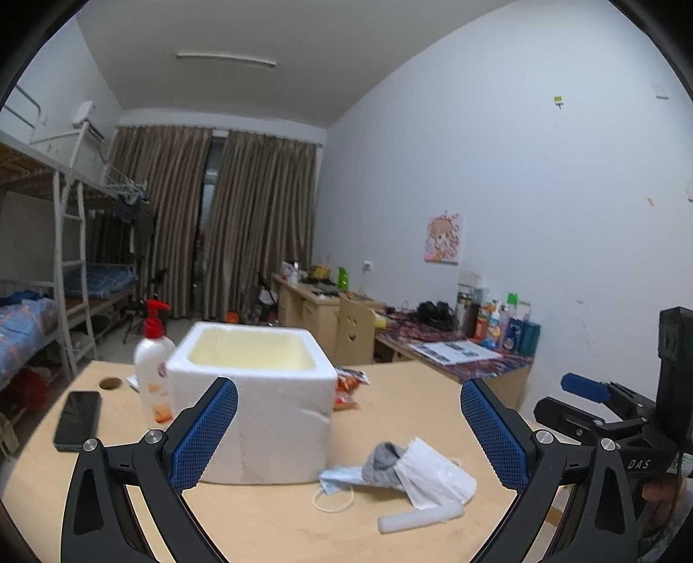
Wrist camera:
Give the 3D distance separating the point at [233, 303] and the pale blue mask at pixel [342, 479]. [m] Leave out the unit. 3.52
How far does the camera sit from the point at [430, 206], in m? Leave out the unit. 1.64
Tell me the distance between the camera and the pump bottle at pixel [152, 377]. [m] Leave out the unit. 0.28
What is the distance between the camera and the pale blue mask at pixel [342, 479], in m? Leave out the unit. 0.27
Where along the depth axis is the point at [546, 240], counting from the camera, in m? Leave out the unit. 0.93
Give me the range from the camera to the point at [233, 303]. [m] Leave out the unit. 3.41
